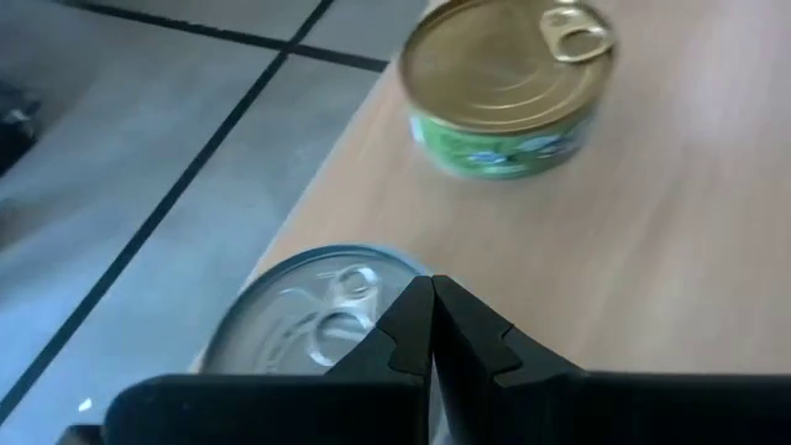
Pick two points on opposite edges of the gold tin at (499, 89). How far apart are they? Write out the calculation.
Real span ~ 7.5 cm
Opposite edges: (407, 89), (603, 89)
Span in pixels = 603 - 407 = 196 px
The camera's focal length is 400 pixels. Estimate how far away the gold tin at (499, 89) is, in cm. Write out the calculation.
Depth = focal length * real span / span in pixels = 400 * 7.5 / 196 = 15.3 cm
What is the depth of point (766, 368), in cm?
11.9
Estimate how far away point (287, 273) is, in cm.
13.6
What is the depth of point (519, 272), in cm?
15.0
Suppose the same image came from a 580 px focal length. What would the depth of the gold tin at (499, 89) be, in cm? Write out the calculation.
Depth = focal length * real span / span in pixels = 580 * 7.5 / 196 = 22.2 cm
